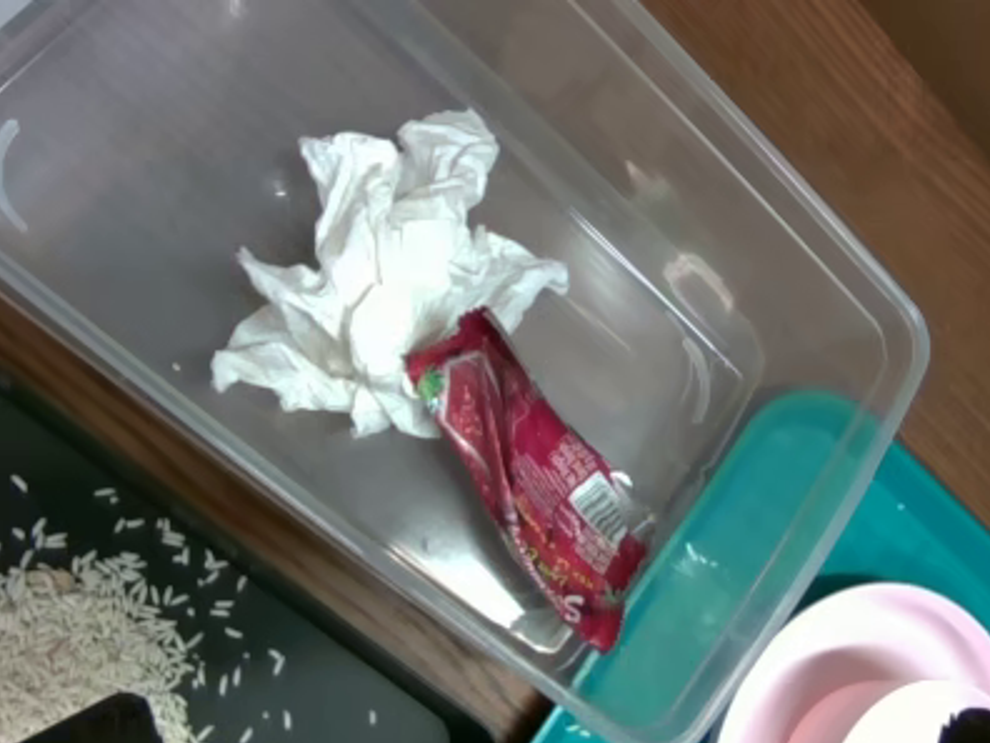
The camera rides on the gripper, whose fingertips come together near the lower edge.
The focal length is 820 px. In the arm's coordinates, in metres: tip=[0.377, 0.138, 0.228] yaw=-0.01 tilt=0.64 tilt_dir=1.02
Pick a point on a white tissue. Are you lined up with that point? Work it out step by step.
White tissue: pixel (363, 276)
Where the gripper would land if it went straight down: (329, 585)
Gap right in the image ~ 0.002 m
Gap up in the image ~ 0.106 m
Image right, in the arm's axes = (cos(yaw), sin(yaw)) = (cos(-0.01), sin(-0.01)) = (1.000, -0.010)
Image up, in the arm's axes = (-sin(yaw), cos(yaw)) = (0.010, 1.000)
Move = gap right * image right + gap up * image up = 0.002 * (1.000, -0.010) + 0.106 * (0.010, 1.000) = (0.003, 0.106) m
New position = tip + move = (0.377, 0.138) + (0.003, 0.106) = (0.380, 0.244) m
Distance to move = sqrt(0.003**2 + 0.106**2) = 0.106 m
Lined up (within 0.02 m)? 0.106 >= 0.02, so no
